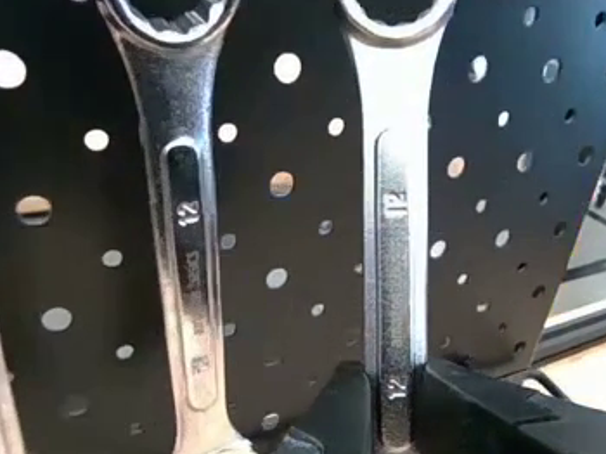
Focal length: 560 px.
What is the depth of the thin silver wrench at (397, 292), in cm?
9.8
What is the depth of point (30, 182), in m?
0.110
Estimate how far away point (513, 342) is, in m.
0.220
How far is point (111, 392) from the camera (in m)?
0.145
